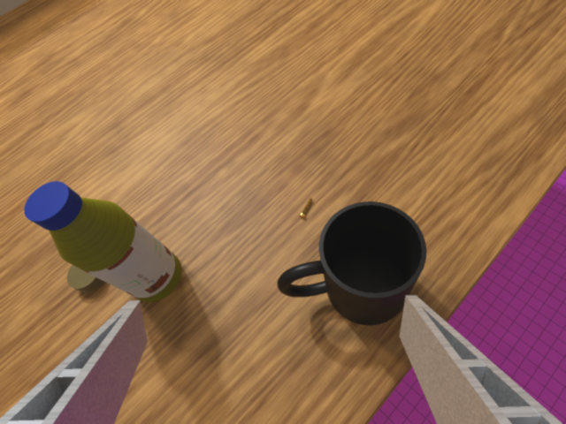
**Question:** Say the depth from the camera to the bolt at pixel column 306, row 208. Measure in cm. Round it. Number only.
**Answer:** 35

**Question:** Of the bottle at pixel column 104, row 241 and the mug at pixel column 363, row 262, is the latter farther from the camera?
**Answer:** Yes.

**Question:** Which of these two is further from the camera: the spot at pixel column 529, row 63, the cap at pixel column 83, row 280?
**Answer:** spot at pixel column 529, row 63

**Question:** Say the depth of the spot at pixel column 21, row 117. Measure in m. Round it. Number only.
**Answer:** 0.51

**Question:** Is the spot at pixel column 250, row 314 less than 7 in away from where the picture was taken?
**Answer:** No.

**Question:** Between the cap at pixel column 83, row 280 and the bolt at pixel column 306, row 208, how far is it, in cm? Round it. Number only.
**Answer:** 23

